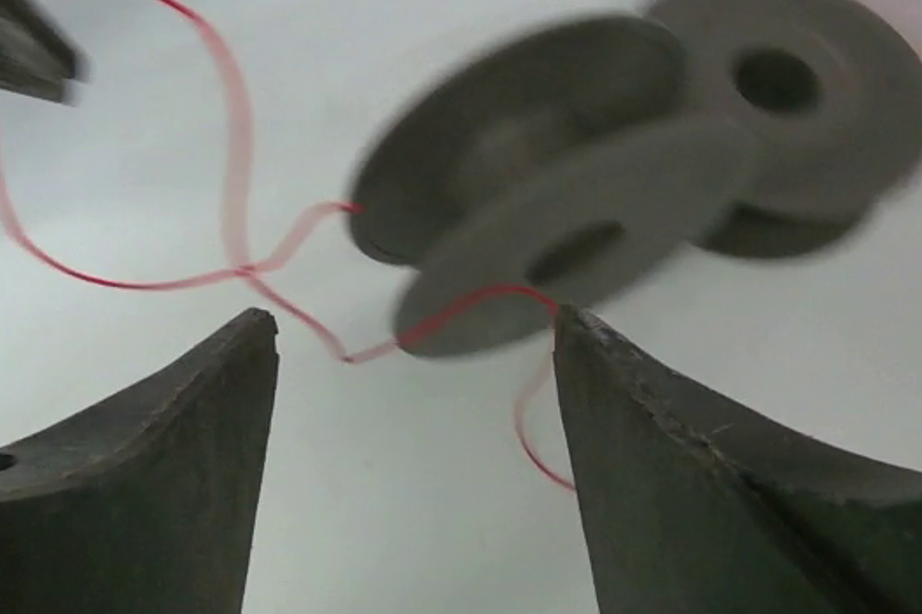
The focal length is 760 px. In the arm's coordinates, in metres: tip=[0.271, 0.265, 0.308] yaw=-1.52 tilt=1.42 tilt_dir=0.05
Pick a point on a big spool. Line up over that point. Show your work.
Big spool: at (578, 156)
Spot straight below the gripper: (414, 546)
Gap right in the image ≈ 0.062 m
Gap up in the image ≈ 0.110 m
Image right, in the arm's axes = (cos(yaw), sin(yaw)) = (cos(-1.52), sin(-1.52)) = (0.051, -0.999)
Image up, in the arm's axes = (-sin(yaw), cos(yaw)) = (0.999, 0.051)
Move = gap right × image right + gap up × image up = 0.062 × (0.051, -0.999) + 0.110 × (0.999, 0.051) = (0.113, -0.056) m
New position = tip + move = (0.271, 0.265) + (0.113, -0.056) = (0.384, 0.209) m
Length of the move = √(0.113² + (-0.056)²) = 0.126 m
Already lined up (within 0.02 m)? 0.126 ≥ 0.02, so no
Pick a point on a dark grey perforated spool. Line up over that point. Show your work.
Dark grey perforated spool: at (805, 69)
Spot straight below the gripper: (414, 546)
Gap right in the image ≈ 0.252 m
Gap up in the image ≈ 0.276 m
Image right, in the arm's axes = (cos(yaw), sin(yaw)) = (cos(-1.52), sin(-1.52)) = (0.051, -0.999)
Image up, in the arm's axes = (-sin(yaw), cos(yaw)) = (0.999, 0.051)
Move = gap right × image right + gap up × image up = 0.252 × (0.051, -0.999) + 0.276 × (0.999, 0.051) = (0.289, -0.238) m
New position = tip + move = (0.271, 0.265) + (0.289, -0.238) = (0.560, 0.027) m
Length of the move = √(0.289² + (-0.238)²) = 0.374 m
Already lined up (within 0.02 m)? 0.374 ≥ 0.02, so no
